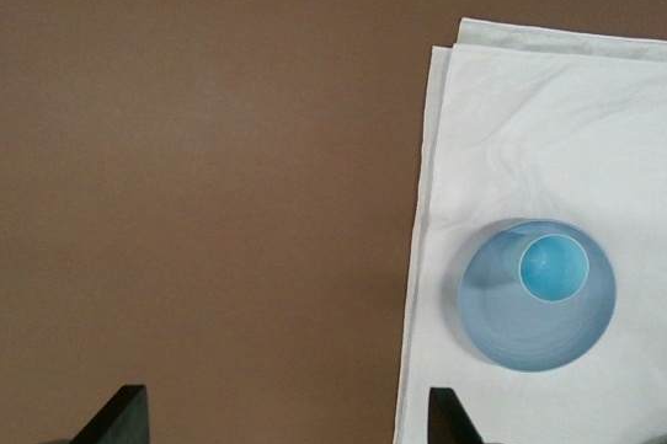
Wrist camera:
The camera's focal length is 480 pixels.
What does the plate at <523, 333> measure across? I'd say 20.1 cm.
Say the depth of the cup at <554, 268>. The camera is 57.8 cm from the cup at <554, 268>.
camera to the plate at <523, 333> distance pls The plate at <523, 333> sits about 62.2 cm away.
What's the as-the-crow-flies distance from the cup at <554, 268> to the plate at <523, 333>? 10.1 cm or so.
